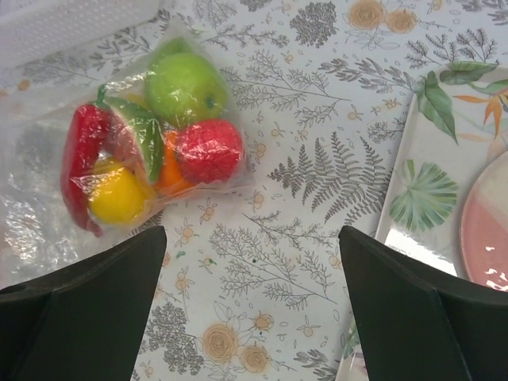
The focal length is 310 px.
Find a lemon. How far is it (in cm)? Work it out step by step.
Pixel: (121, 198)
Edges: (96, 180), (142, 217)
Apparent size = sqrt((142 - 96)^2 + (217 - 180)^2) = 59 px
True size: about 6.0 cm
Depth = focal length * true size / apparent size = 310 * 6.0 / 59 = 31.5 cm
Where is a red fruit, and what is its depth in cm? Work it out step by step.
Pixel: (209, 146)
Edges: (177, 155), (242, 146)
Apparent size = sqrt((242 - 177)^2 + (155 - 146)^2) = 66 px
True size: about 6.0 cm
Depth = focal length * true size / apparent size = 310 * 6.0 / 66 = 28.2 cm
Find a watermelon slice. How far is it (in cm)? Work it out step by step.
Pixel: (135, 143)
Edges: (133, 102), (135, 174)
Apparent size = sqrt((135 - 133)^2 + (174 - 102)^2) = 72 px
True size: about 6.9 cm
Depth = focal length * true size / apparent size = 310 * 6.9 / 72 = 29.7 cm
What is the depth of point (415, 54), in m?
0.341
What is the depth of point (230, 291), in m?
0.346
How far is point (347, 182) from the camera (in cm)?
33.5
